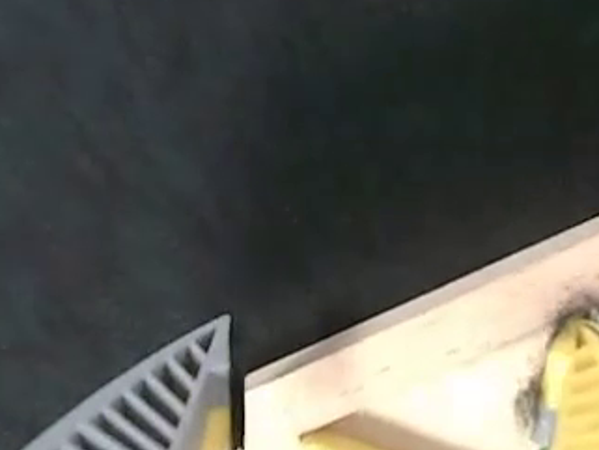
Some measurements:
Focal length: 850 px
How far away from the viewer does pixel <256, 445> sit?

13.2 cm

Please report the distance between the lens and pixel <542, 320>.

12.5 cm

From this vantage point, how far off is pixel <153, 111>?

13.3 cm

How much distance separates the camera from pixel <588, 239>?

12.2 cm

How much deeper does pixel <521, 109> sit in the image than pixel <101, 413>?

2.7 cm

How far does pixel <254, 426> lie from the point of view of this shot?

13.1 cm

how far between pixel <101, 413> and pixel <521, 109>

7.4 cm

